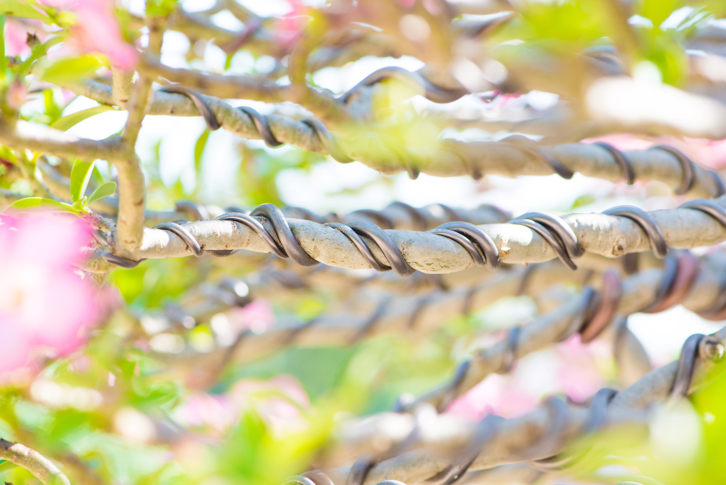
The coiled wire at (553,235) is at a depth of 9.4 in.
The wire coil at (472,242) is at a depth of 8.8 in.
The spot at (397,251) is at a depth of 8.4 in.
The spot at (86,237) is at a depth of 8.5 in.
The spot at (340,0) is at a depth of 12.3 in.
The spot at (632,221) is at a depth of 10.2 in.
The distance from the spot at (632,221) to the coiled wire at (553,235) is 1.7 in.
